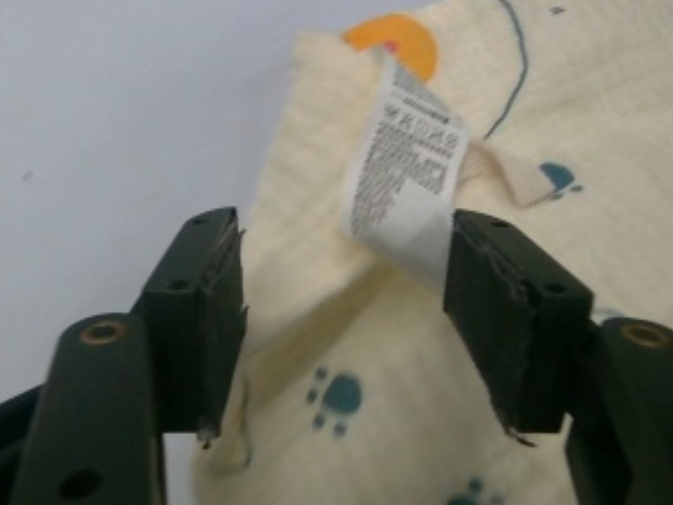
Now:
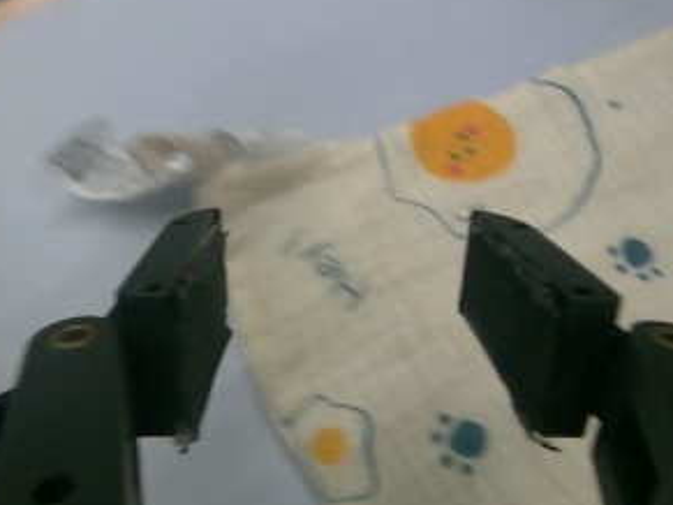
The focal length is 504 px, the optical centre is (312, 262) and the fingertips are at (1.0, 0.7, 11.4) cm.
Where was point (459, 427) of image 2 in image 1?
[333, 382]
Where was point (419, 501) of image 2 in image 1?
[292, 468]
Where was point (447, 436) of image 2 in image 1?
[322, 395]
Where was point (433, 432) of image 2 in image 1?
[310, 391]
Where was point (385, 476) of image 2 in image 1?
[258, 444]
